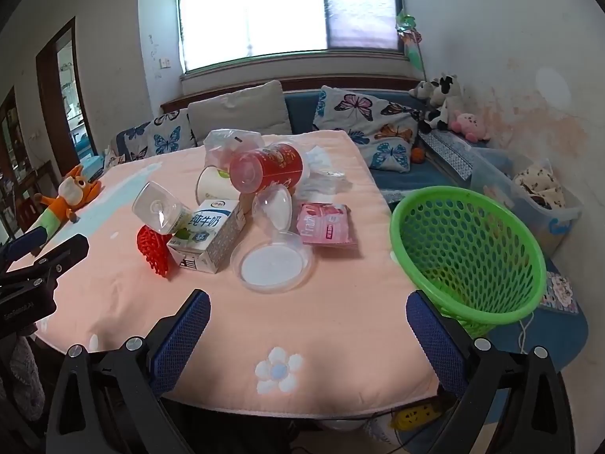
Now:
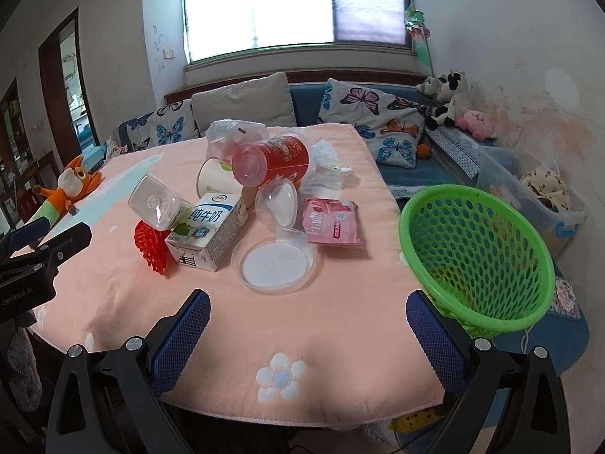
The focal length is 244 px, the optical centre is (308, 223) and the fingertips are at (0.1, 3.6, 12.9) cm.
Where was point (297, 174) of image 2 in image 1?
[291, 179]
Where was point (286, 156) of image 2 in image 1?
[281, 163]
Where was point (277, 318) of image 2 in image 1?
[274, 315]
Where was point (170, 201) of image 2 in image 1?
[172, 207]
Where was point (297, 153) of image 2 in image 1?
[291, 160]
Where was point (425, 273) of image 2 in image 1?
[416, 271]
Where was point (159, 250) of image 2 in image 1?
[161, 254]
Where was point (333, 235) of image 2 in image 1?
[326, 236]
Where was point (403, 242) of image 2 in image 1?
[394, 242]
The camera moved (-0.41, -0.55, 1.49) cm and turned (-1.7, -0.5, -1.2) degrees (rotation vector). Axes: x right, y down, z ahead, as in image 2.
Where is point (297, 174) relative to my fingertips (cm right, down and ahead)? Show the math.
In image 1: (291, 179)
Lens distortion: small
With the camera's turn undone = (291, 179) rotated by (1.7, 0.5, 1.2) degrees = (294, 171)
Disparity in x = 294 - 297 = -3 px, too small to triangulate
Depth ~ 34.8 cm
Right of the camera = (x - centre x) * depth / focal length = (297 - 308) * 34.8 / 244 = -1.6 cm
Down from the camera = (y - centre y) * depth / focal length = (174 - 223) * 34.8 / 244 = -7.0 cm
From the fingertips = (right, down, depth) - fingertips = (-1.6, -7.0, 34.8) - (0.1, 3.6, 12.9) = (-1.7, -10.6, 21.9) cm
Between the fingers? no
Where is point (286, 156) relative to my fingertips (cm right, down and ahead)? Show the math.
In image 1: (281, 163)
Lens distortion: small
With the camera's turn undone = (281, 163) rotated by (1.7, 0.5, 1.2) degrees = (284, 155)
Disparity in x = 284 - 286 = -2 px, too small to triangulate
Depth ~ 31.3 cm
Right of the camera ~ -2.8 cm
Down from the camera ~ -8.8 cm
From the fingertips = (right, down, depth) - fingertips = (-2.8, -8.8, 31.3) - (0.1, 3.6, 12.9) = (-2.9, -12.4, 18.4) cm
Between the fingers? no
